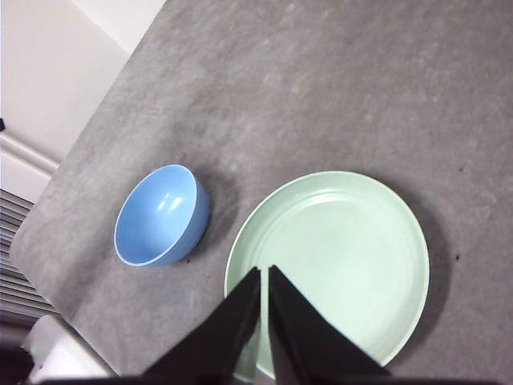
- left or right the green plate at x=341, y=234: Right.
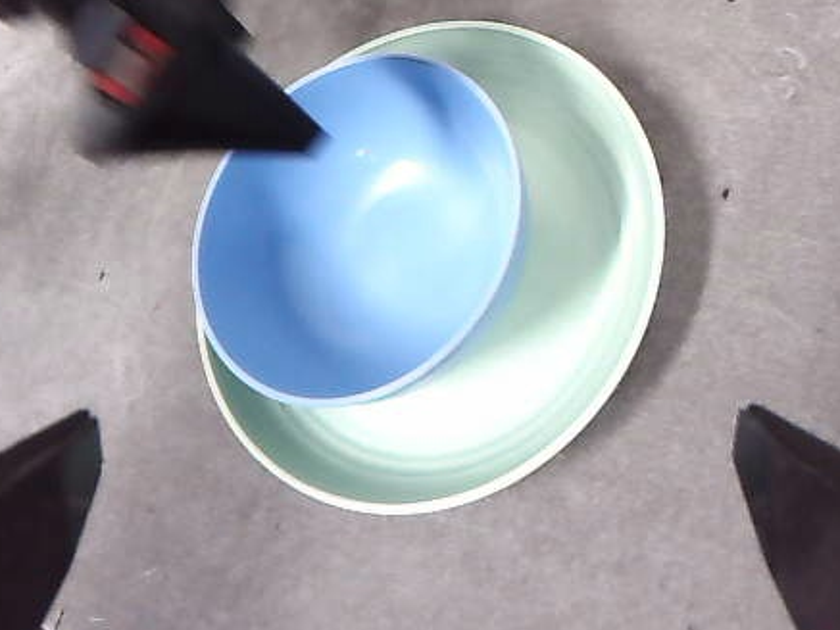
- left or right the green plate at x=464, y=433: Right.
